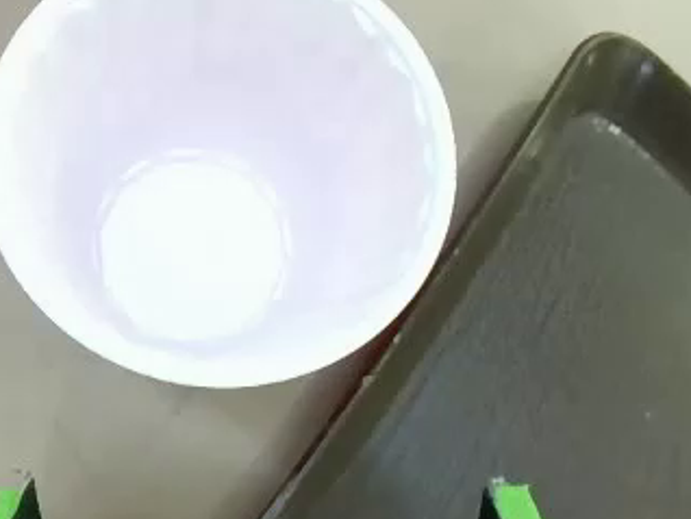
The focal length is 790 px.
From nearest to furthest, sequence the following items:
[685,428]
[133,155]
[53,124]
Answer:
[53,124], [133,155], [685,428]

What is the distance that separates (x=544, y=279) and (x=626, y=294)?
0.119ft

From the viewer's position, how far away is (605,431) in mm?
272

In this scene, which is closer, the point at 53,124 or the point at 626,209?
the point at 53,124

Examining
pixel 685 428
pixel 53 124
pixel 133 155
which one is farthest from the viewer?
pixel 685 428

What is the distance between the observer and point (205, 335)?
229mm

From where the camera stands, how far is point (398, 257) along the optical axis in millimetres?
163

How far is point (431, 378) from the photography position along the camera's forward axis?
0.260 metres

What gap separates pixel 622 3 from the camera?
1.023 feet

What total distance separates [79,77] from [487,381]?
166 millimetres

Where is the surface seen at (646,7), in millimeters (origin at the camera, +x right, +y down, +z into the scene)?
(132, -108, 315)

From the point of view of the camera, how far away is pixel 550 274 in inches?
10.95

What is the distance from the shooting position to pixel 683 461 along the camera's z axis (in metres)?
0.279

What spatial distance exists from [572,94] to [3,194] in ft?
0.706

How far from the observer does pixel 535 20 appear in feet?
0.979

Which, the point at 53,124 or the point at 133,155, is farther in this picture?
the point at 133,155

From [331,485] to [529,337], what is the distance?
0.086m

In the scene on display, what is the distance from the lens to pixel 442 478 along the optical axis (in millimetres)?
254

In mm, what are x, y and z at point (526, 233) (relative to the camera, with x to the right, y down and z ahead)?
(65, -9, 279)

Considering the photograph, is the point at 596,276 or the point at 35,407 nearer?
the point at 35,407

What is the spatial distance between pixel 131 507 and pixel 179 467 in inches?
0.77

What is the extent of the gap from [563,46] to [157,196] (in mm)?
172

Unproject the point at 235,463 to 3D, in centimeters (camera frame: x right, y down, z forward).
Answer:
(-3.4, 6.4, 24.0)
